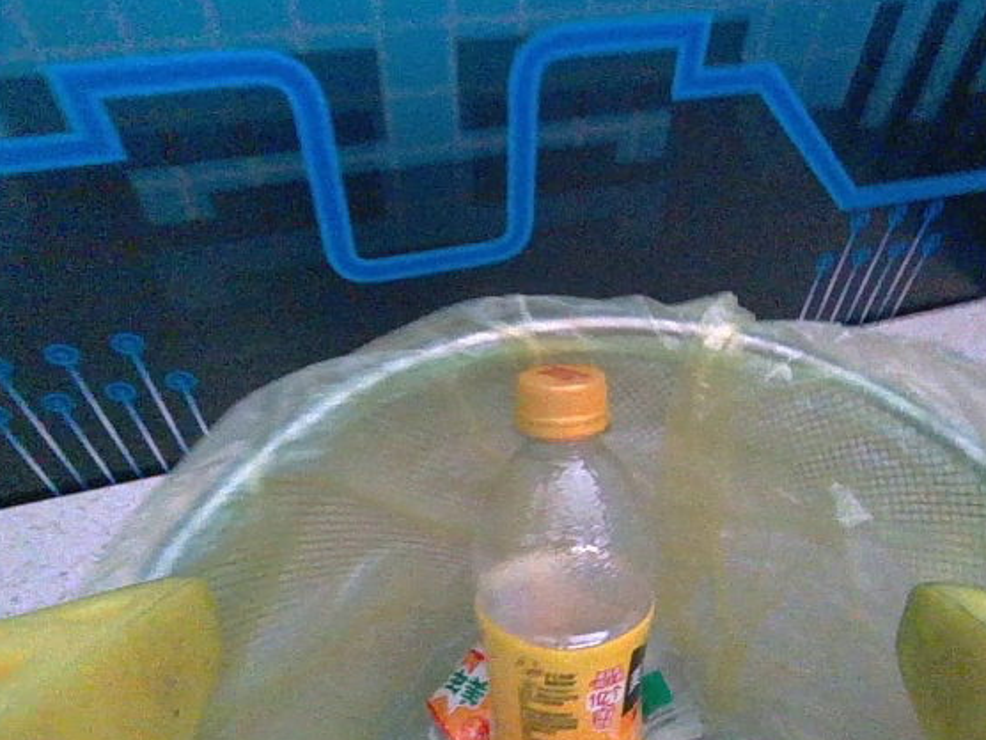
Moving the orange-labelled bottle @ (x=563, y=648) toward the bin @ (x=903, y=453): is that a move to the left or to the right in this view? right
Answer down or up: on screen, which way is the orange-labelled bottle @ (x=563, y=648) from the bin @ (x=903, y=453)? down
